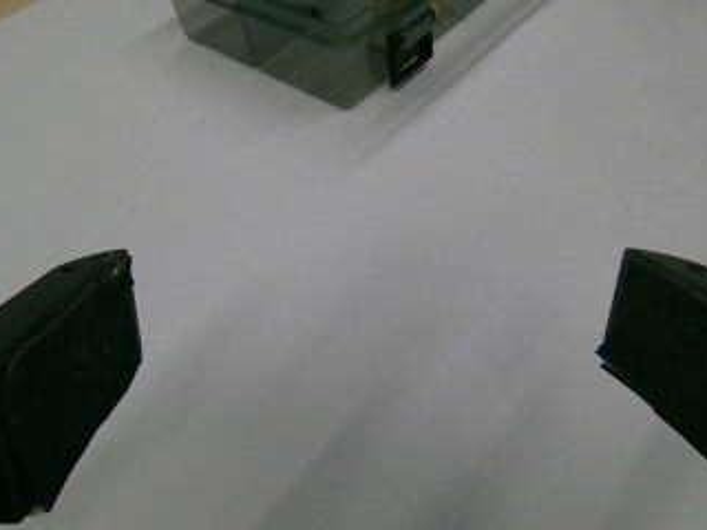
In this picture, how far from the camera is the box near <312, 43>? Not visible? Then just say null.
Its depth is about 20.0 cm.
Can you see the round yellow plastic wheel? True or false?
false
